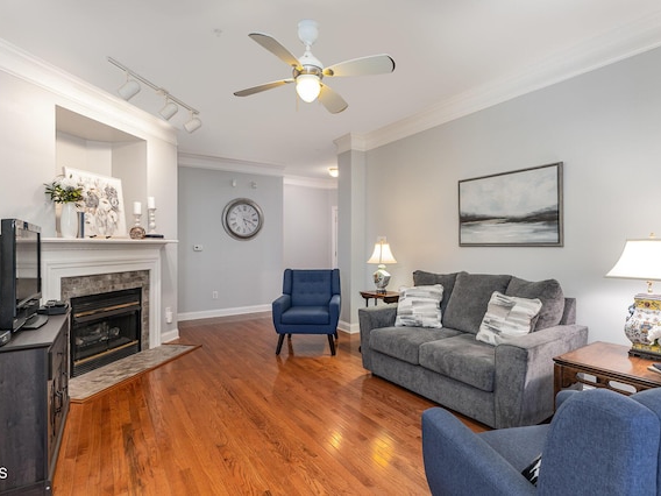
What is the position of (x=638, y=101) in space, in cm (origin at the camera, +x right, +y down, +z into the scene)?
(212, -101, 242)

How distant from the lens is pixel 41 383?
1794 millimetres

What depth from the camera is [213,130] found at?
4684 mm

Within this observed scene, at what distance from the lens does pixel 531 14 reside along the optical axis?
7.44 feet

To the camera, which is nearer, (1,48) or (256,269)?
(1,48)

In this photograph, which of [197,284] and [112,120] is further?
[197,284]

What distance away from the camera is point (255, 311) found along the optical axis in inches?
260

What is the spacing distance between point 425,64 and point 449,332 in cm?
225

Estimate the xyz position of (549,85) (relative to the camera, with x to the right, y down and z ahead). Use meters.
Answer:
(1.81, -1.33, 2.91)

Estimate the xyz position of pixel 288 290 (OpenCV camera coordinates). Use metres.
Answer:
(-0.54, 0.54, 4.61)

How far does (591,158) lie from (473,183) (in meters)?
1.04

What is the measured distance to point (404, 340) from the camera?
295 cm

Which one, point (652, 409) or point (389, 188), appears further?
point (389, 188)

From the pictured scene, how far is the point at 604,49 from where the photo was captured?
254 cm

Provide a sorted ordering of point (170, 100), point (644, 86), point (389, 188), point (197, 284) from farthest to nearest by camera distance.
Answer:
point (197, 284) → point (389, 188) → point (170, 100) → point (644, 86)

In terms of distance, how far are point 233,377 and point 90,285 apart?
1.66 metres

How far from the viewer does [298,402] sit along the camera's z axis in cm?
283

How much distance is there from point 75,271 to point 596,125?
179 inches

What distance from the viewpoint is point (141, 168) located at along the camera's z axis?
4319 mm

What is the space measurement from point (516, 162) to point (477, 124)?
0.60 m

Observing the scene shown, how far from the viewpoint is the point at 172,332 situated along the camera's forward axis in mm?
4767

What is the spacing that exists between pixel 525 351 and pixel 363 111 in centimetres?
292

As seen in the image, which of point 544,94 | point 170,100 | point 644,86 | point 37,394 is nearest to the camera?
point 37,394
